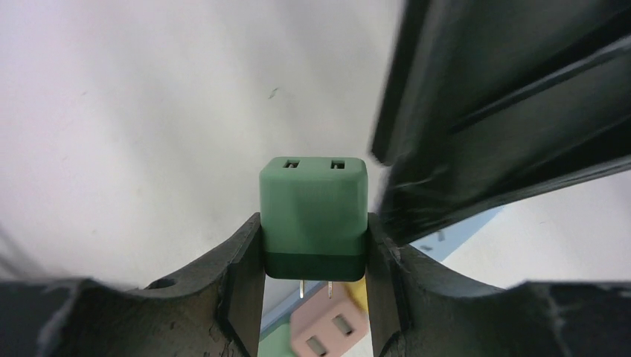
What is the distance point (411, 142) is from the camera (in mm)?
77

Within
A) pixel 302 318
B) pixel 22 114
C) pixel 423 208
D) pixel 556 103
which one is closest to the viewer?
pixel 556 103

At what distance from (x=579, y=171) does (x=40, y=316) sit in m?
0.093

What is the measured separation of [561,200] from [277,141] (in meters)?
0.232

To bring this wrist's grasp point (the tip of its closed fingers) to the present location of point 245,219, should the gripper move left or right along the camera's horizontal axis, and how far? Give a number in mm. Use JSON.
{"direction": "left", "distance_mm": 54}

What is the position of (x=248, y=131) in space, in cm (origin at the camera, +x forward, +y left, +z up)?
(24.2, 5.5, 3.6)

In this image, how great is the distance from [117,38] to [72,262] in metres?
0.168

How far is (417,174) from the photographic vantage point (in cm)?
8.2

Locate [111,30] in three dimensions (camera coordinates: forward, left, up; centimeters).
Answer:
(23.7, 15.6, 11.1)

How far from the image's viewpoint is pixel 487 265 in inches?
9.89

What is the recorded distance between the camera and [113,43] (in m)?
0.237

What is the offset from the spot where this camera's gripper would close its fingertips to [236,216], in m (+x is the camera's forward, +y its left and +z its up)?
(0.090, 0.060, -0.009)

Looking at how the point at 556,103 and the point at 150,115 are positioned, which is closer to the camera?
the point at 556,103

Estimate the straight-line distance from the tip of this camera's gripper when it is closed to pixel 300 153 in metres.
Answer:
0.103

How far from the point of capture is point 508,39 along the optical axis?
62 mm

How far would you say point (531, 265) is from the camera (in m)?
0.254

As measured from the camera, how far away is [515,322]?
0.127 feet

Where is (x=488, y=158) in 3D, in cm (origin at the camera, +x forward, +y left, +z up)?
(7.5, -4.0, 0.5)

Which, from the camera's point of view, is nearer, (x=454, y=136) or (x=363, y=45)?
(x=454, y=136)

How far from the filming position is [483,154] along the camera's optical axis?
0.075 m

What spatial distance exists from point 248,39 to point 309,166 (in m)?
0.169

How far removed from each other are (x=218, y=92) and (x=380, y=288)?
19.7 centimetres

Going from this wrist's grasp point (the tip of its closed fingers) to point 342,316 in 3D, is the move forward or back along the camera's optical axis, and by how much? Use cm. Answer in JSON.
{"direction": "forward", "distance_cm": 1.9}

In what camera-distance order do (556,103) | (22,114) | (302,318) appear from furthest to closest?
(22,114) > (302,318) > (556,103)

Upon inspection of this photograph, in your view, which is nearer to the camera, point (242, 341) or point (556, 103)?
point (556, 103)

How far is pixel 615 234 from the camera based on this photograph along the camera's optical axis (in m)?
0.259

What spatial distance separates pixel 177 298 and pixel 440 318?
4.4cm
